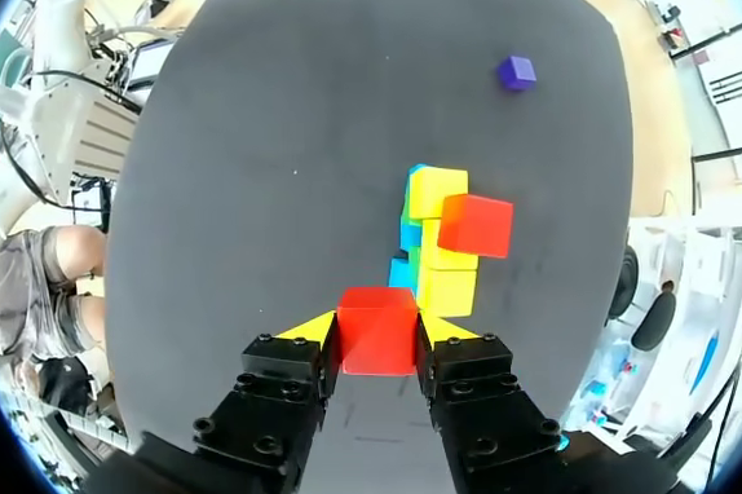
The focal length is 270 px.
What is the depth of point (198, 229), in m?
0.218
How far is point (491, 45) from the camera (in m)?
0.263
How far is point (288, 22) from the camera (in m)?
0.233
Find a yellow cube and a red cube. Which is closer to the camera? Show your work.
Yellow cube: pixel (432, 185), depth ~ 16.0 cm
Red cube: pixel (475, 225), depth ~ 13.3 cm
Compare the depths: 13.3 < 16.0
Closer: red cube
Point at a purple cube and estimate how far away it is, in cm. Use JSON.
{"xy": [517, 76], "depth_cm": 24.2}
